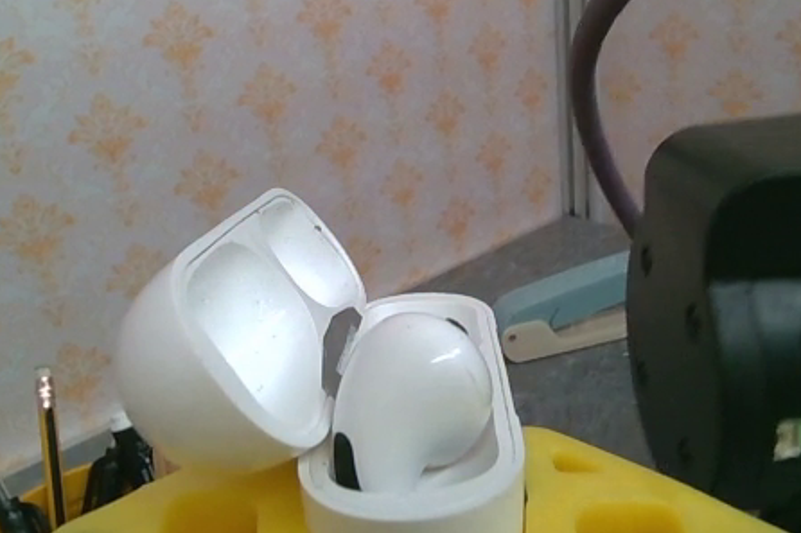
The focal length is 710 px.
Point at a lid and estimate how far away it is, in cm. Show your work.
Pixel: (255, 323)
Edges: (181, 253), (313, 445)
Size in pixels = √((313 − 181)² + (445 − 253)²) = 233 px
Physical size ≈ 2.1 cm
Depth = focal length × physical size ÷ size in pixels = 710 × 2.1 ÷ 233 = 6.4 cm
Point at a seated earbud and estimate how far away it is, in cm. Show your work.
Pixel: (415, 392)
Edges: (336, 401), (491, 401)
Size in pixels = 491 − 336 = 155 px
Physical size ≈ 1.5 cm
Depth = focal length × physical size ÷ size in pixels = 710 × 1.5 ÷ 155 = 6.9 cm
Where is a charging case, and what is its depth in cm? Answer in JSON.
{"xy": [255, 410], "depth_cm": 5.8}
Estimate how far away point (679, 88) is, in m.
0.80
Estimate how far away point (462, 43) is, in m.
0.78
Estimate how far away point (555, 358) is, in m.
0.59
